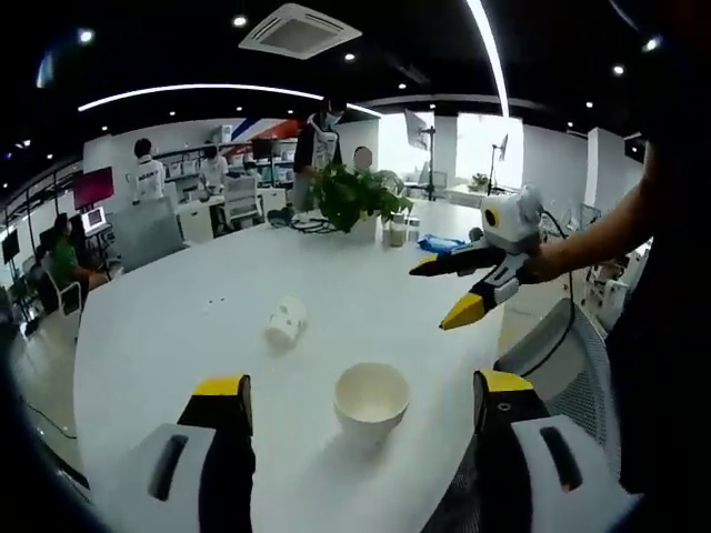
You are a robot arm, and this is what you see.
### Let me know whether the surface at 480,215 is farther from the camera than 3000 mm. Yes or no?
No

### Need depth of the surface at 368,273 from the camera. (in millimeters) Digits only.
669

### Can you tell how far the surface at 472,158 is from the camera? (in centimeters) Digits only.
473.1

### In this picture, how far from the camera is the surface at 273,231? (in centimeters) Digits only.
106.7

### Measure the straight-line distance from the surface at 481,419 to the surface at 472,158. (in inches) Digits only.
234.4

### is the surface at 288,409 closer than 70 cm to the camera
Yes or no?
Yes

